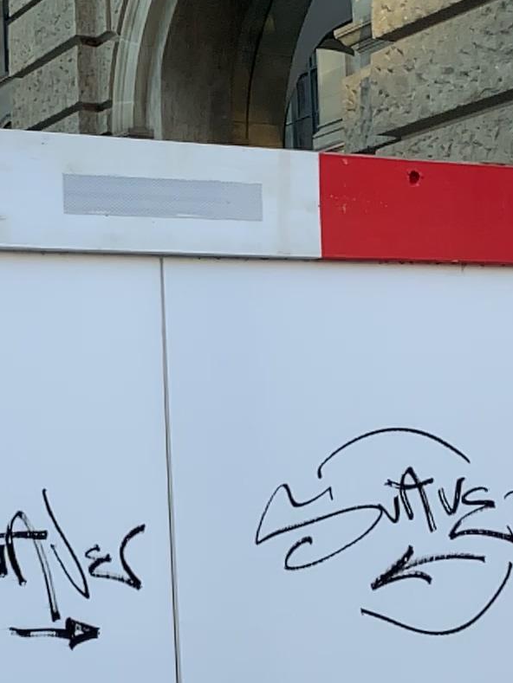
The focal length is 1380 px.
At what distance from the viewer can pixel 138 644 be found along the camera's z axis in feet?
5.73

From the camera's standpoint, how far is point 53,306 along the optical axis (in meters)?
1.71

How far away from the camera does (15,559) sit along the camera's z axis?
166cm

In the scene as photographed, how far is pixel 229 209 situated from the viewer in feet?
6.04

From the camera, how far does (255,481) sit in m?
1.86

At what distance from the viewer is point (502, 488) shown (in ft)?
6.92

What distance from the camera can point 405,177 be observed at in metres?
2.02

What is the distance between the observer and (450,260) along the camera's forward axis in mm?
2071

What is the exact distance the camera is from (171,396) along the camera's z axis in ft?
5.91
